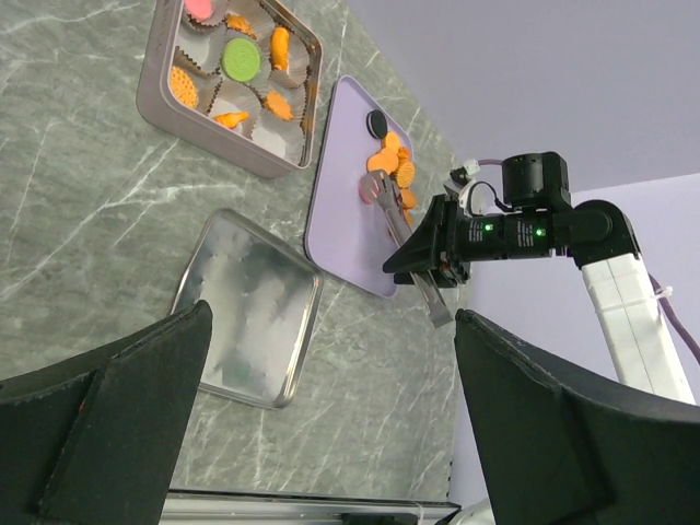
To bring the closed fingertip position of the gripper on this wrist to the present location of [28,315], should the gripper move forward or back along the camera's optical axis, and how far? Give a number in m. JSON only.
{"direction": "forward", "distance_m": 0.177}

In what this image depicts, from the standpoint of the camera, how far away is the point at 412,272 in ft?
1.85

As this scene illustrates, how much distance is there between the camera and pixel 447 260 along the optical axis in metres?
0.52

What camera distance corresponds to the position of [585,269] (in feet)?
1.48

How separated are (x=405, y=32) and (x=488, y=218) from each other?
38.6cm

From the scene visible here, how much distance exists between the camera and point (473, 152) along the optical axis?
3.125 feet

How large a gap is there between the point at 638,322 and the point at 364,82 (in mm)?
523

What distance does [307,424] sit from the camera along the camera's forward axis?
548mm

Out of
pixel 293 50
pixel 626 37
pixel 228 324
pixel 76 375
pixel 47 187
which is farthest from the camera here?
pixel 626 37

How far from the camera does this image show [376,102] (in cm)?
70.3

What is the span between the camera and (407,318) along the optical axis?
756 mm

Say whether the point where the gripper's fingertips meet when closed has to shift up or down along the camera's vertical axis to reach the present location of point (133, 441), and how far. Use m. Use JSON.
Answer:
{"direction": "down", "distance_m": 0.023}

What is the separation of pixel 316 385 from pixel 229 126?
0.34m

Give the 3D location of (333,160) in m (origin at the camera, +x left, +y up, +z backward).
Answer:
(0.022, 0.152, -0.620)

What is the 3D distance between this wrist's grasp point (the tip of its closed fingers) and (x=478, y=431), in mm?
59

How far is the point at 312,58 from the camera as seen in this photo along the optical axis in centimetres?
54.3

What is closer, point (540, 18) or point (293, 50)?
point (293, 50)

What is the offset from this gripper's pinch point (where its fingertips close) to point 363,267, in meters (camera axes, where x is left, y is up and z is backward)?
(-0.029, 0.014, -0.509)

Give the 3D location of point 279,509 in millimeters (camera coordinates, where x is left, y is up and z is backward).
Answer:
(82, -289, -503)

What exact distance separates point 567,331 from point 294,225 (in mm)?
644

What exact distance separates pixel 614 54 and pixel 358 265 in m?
0.52

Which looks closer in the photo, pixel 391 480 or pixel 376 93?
pixel 391 480

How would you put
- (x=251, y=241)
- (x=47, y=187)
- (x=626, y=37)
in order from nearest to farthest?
(x=47, y=187)
(x=251, y=241)
(x=626, y=37)

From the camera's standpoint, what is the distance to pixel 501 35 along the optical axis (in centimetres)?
67.5

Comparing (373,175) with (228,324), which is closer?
(228,324)

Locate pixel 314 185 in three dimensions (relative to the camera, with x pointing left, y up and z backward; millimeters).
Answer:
(47, 110, -589)

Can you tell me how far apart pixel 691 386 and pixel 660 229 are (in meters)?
0.31
